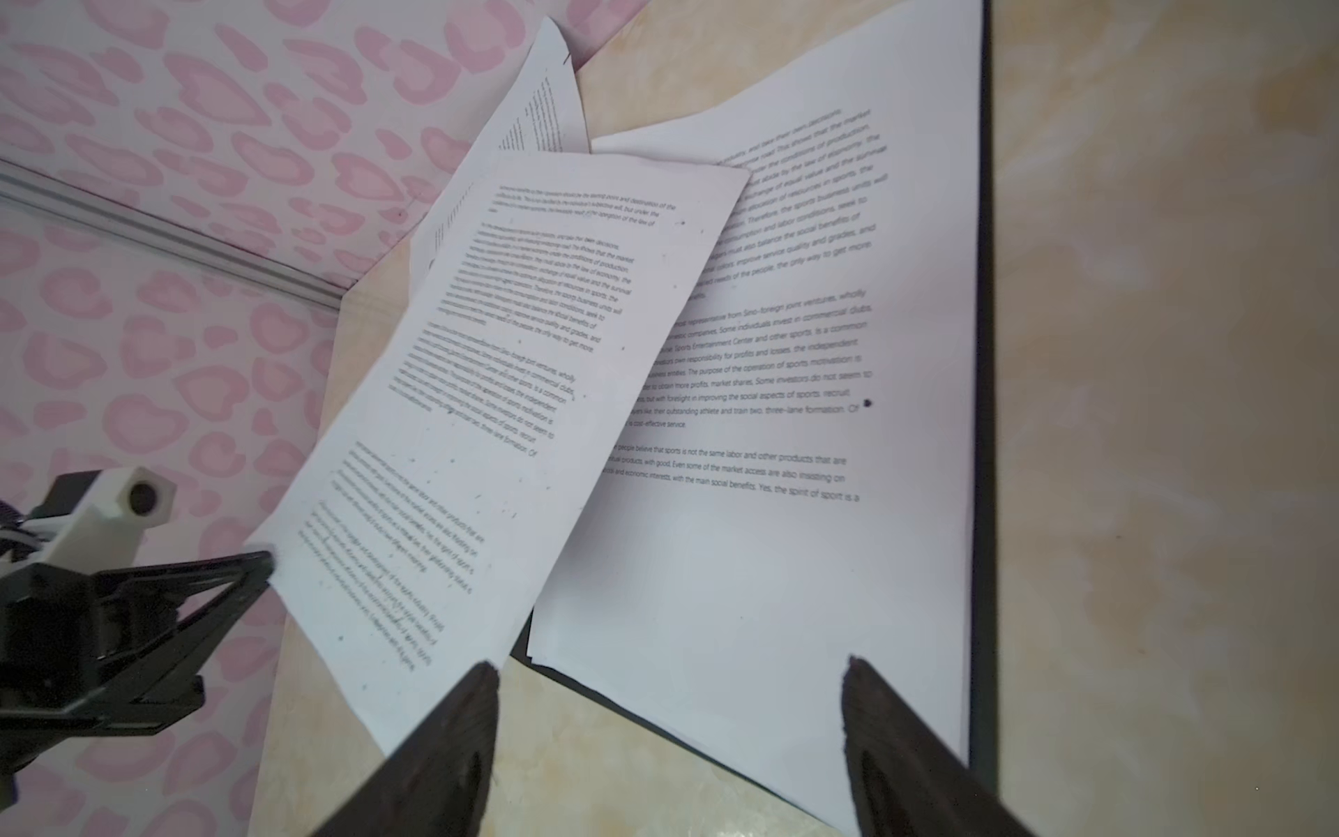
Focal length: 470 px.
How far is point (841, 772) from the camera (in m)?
0.163
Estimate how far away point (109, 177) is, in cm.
54.2
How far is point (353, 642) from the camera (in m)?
0.224
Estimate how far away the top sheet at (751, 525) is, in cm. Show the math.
Physical size ~ 30.6 cm
Endpoints: (746, 775), (761, 81)
Size in pixels = sqrt((761 - 746)**2 + (775 - 81)**2) = 694 px
Depth = focal length * physical size / size in pixels = 470 * 30.6 / 694 = 20.7 cm
